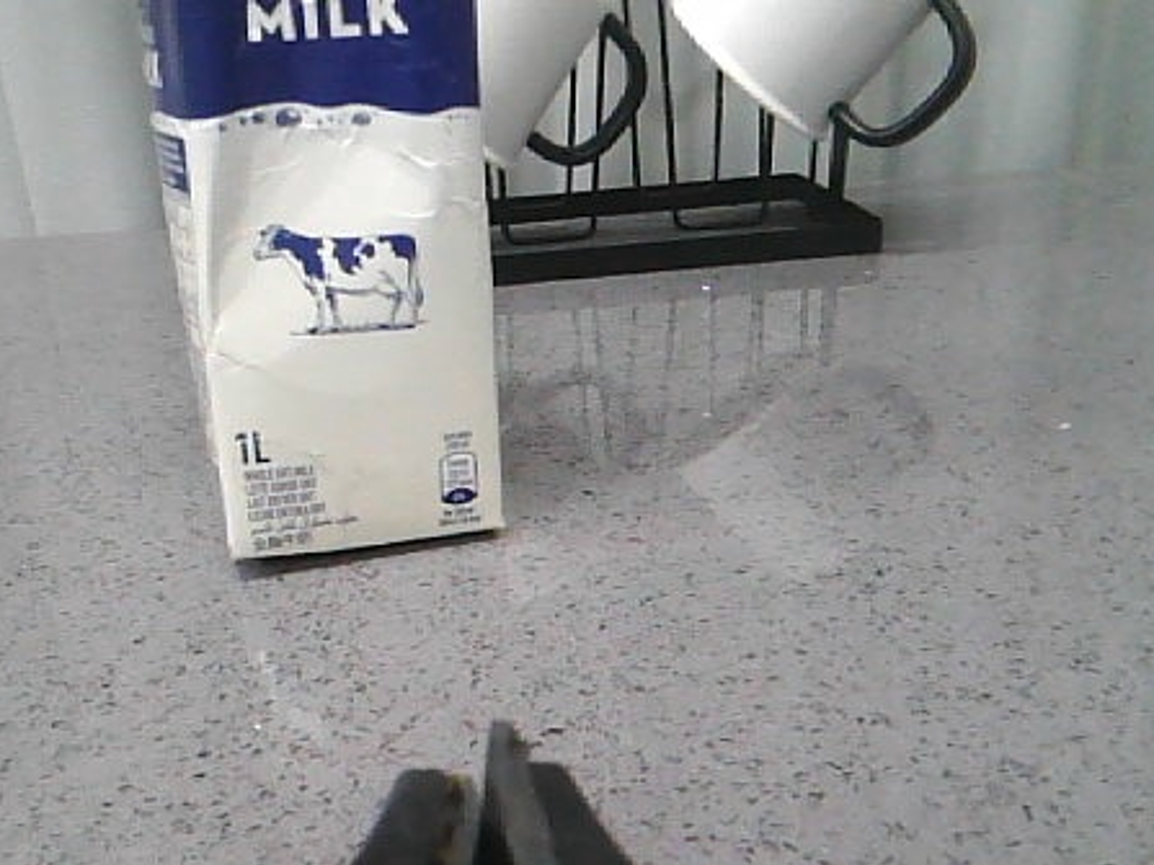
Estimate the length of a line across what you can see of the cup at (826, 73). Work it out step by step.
Actual size ~ 9.9 cm
Edges: (726, 73), (971, 73)
Size in pixels = 971 - 726 = 245 px
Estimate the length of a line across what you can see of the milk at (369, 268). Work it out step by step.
Actual size ~ 7.5 cm
Edges: (179, 280), (488, 261)
Size in pixels = sqrt((488 - 179)**2 + (280 - 261)**2) = 310 px
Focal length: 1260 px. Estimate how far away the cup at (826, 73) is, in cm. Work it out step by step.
Depth = focal length * actual size / size in pixels = 1260 * 9.9 / 245 = 50.9 cm
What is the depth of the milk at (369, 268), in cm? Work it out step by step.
Depth = focal length * actual size / size in pixels = 1260 * 7.5 / 310 = 30.5 cm
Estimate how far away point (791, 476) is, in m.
0.370
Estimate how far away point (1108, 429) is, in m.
0.383
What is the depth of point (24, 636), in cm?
31.3
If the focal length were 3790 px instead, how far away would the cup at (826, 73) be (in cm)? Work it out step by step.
Depth = focal length * actual size / size in pixels = 3790 * 9.9 / 245 = 153.1 cm
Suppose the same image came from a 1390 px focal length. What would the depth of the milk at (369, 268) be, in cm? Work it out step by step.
Depth = focal length * actual size / size in pixels = 1390 * 7.5 / 310 = 33.6 cm
